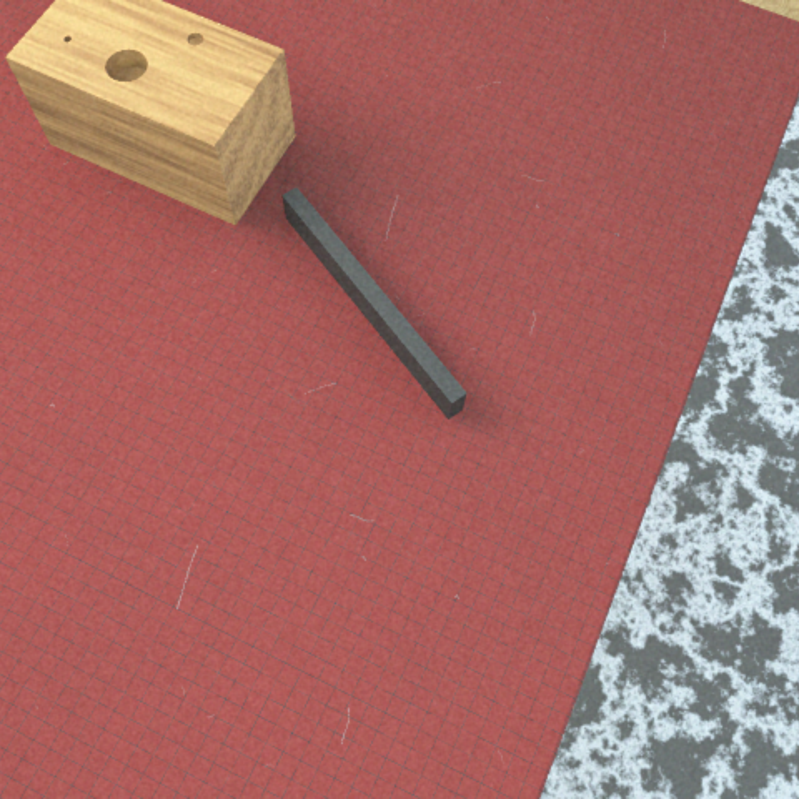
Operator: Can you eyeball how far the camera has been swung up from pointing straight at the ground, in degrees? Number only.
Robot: 23
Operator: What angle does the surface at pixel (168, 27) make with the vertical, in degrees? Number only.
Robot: 90
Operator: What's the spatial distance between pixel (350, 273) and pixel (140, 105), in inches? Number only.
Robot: 5
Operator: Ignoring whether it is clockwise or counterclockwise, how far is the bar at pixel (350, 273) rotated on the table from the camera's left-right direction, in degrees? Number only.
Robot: 54
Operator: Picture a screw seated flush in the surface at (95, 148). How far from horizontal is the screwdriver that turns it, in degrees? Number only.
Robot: 0
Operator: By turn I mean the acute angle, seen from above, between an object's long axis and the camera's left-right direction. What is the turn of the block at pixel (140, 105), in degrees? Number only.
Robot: 26
